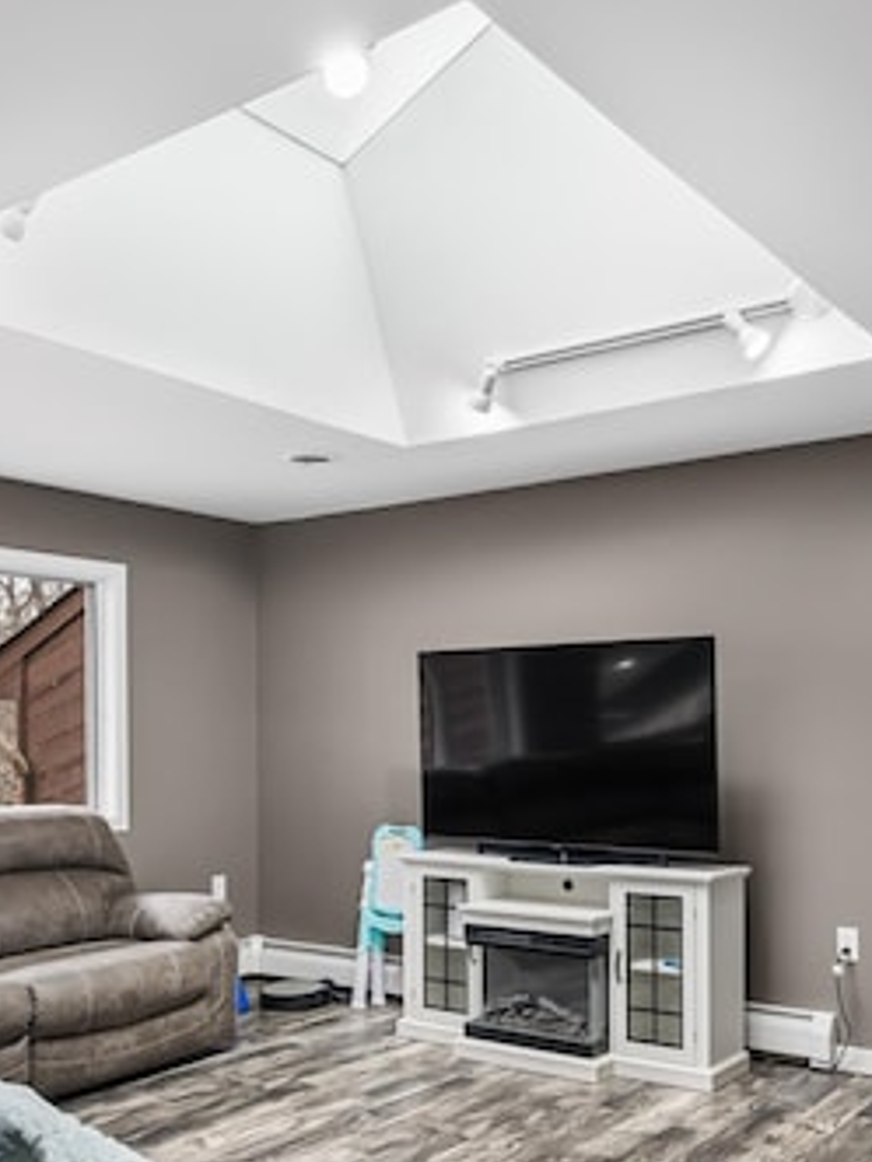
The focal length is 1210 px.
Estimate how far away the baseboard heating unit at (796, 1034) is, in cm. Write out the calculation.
Edges: (746, 1031), (835, 1041)
True size ≈ 34.1 cm
Size in pixels = sqrt((835 - 746)^2 + (1041 - 1031)^2) = 90 px
Distance from the camera = focal length * true size / size in pixels = 1210 * 34.1 / 90 = 458.5 cm
